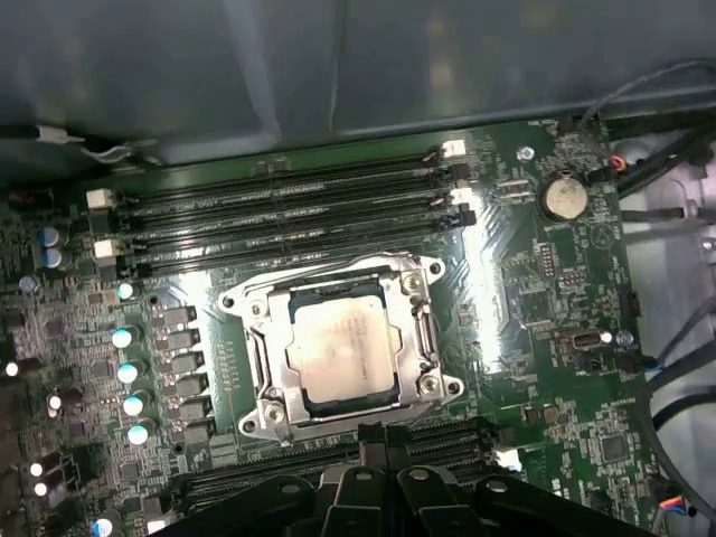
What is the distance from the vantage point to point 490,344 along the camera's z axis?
0.687 feet

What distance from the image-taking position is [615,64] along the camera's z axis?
0.542ft

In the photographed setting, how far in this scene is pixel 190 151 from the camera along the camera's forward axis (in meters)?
0.192

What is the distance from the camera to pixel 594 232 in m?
0.215

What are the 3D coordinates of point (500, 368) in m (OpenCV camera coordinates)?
(0.068, 0.045, 0.210)

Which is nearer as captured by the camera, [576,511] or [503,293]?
[576,511]

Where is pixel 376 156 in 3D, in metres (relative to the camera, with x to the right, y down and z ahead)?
(0.009, -0.054, 0.204)

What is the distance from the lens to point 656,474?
21.6 centimetres

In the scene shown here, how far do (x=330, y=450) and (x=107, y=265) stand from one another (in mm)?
123

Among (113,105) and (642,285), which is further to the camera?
(642,285)

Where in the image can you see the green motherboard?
(537, 292)

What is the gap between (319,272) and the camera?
200 mm

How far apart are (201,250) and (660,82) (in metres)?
0.217

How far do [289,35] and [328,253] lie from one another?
0.103 m

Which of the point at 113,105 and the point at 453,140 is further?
the point at 453,140

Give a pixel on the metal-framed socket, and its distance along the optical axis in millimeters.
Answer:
(415, 276), 200 millimeters

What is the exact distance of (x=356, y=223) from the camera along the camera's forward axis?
0.664 ft

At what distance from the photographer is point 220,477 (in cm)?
19.4

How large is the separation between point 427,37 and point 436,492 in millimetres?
120
